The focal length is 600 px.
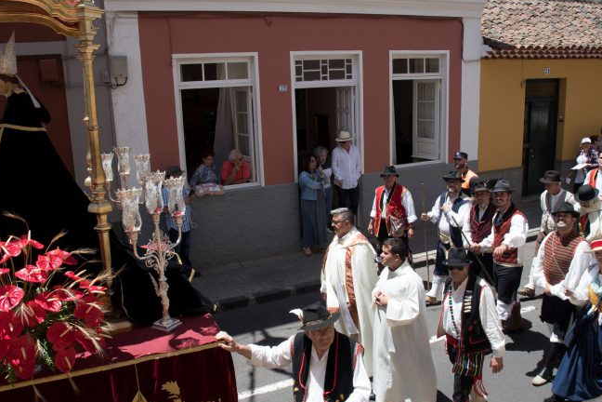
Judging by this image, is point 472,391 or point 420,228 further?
point 420,228

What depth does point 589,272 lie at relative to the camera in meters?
5.55

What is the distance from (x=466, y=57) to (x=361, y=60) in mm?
2553

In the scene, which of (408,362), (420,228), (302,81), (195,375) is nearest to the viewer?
(195,375)

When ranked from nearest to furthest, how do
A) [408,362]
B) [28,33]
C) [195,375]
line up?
1. [195,375]
2. [408,362]
3. [28,33]

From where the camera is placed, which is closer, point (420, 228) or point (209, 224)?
point (209, 224)

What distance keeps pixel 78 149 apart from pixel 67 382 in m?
5.97

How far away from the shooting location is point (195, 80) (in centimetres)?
970

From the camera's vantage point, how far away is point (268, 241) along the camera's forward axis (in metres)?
10.4

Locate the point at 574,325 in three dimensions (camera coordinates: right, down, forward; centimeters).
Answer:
(255, 116, 558)

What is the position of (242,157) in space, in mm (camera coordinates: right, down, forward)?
(-1015, -754, 10499)

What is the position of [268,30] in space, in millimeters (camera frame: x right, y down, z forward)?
(-542, -2799, 9916)

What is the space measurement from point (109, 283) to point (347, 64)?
7.56 m

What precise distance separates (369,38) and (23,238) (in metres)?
8.17

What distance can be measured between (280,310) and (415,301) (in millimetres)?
3486

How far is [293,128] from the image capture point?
10.4 m

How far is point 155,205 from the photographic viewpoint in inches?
180

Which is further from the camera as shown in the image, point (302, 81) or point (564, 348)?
point (302, 81)

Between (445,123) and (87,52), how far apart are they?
8.72 metres

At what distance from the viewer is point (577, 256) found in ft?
18.7

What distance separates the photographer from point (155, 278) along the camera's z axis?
15.9 feet

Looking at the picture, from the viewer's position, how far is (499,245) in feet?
23.2

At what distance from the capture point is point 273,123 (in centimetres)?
1018
